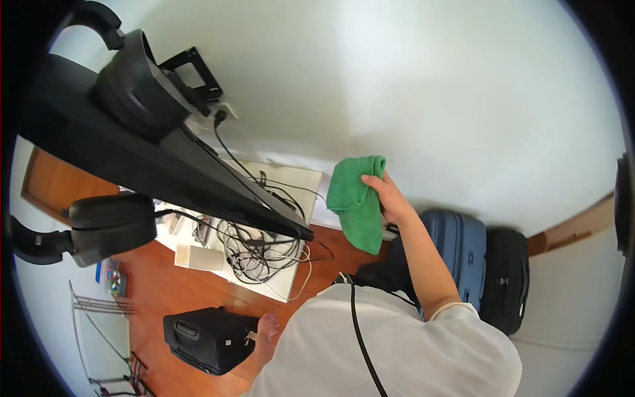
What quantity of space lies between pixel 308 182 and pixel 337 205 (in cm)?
28.7

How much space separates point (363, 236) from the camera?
1.509 ft

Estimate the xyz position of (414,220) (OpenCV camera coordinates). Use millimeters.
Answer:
(184, 32, 373)

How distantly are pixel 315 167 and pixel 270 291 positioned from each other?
457 millimetres

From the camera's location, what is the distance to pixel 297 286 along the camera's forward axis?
2.167 feet

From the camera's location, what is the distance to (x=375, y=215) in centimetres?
41.6

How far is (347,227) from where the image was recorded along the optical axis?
0.47 metres

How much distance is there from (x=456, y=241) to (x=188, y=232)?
3.473ft

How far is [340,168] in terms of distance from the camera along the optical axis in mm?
460

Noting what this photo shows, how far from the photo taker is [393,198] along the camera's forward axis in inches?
14.71

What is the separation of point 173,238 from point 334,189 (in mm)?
764

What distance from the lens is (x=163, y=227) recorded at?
28.35 inches

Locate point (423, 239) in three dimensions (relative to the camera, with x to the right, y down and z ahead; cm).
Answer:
(20.1, 6.8, 36.1)

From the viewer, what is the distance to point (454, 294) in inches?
12.96

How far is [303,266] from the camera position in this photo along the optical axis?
0.65 meters

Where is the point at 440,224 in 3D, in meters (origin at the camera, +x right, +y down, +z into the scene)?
(0.435, 0.072, 0.647)
